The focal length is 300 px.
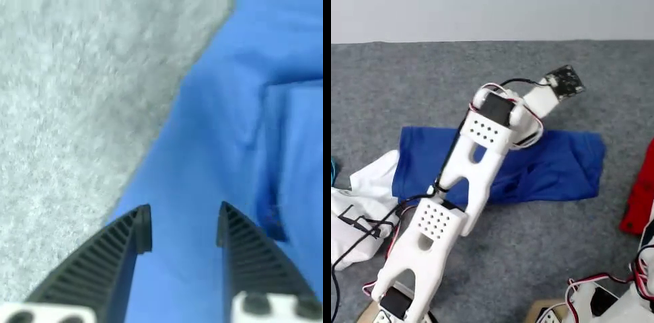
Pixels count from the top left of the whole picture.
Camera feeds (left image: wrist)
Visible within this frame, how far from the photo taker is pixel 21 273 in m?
0.237

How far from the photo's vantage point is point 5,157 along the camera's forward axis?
0.240m

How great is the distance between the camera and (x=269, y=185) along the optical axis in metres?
0.177

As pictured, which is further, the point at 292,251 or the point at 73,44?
the point at 73,44

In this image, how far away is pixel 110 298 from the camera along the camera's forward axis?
8.3cm

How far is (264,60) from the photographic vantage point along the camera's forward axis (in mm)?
171

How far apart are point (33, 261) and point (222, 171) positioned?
159 millimetres

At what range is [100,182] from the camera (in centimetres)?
22.1

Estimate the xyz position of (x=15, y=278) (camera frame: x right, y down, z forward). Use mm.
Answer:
(-113, 90, 239)

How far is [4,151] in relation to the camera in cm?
24.0

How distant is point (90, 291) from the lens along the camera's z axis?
0.085 metres

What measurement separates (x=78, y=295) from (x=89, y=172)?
0.146m

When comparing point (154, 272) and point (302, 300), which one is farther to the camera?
point (154, 272)

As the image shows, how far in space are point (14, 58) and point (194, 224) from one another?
7.24 inches

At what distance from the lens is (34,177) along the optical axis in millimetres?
234

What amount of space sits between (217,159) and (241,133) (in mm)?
22

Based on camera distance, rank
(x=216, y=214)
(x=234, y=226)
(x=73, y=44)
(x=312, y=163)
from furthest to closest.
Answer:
(x=73, y=44)
(x=216, y=214)
(x=312, y=163)
(x=234, y=226)

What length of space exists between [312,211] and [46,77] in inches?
7.97

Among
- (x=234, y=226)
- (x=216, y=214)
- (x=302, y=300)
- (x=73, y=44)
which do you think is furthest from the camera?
(x=73, y=44)

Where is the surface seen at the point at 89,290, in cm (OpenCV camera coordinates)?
(-2.0, 3.6, 8.5)

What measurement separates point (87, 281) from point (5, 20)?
229 millimetres

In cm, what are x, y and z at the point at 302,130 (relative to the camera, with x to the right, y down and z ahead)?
(7.9, -1.8, 17.0)

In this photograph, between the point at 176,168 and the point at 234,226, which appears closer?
the point at 234,226
